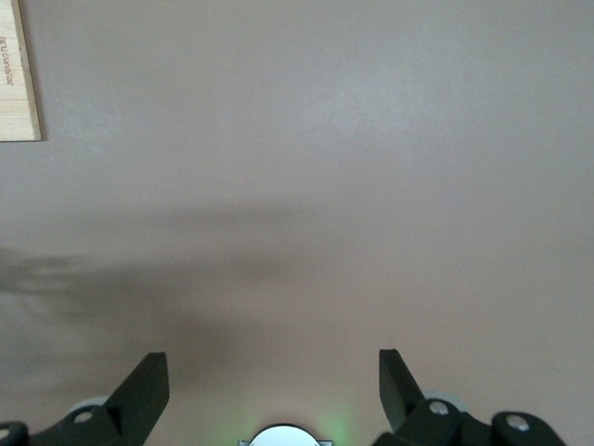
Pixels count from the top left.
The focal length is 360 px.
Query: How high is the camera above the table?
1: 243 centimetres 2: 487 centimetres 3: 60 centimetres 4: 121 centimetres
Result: 3
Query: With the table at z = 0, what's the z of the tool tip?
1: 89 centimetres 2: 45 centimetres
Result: 2
